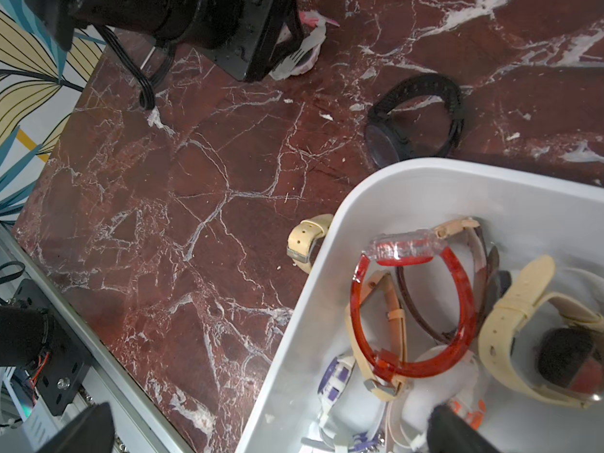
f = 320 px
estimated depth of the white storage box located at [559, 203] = 17.2 cm.
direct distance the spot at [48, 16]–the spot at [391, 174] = 20.0 cm.
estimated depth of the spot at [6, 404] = 36.5 cm.
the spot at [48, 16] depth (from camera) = 15.5 cm.
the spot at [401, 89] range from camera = 26.5 cm.
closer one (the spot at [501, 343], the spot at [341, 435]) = The spot at [501, 343].
